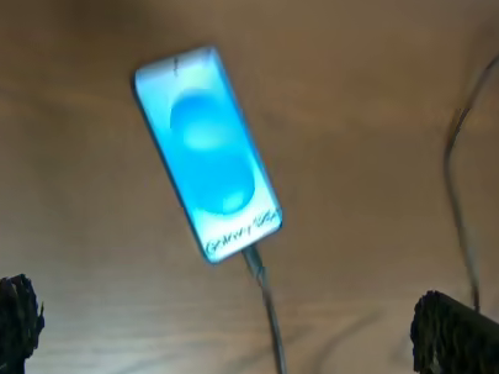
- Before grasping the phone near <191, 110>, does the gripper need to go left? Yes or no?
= yes
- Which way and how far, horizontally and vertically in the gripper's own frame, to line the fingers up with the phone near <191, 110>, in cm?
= left by 2.7; down by 2.2
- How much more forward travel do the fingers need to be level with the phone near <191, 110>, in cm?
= 23.3
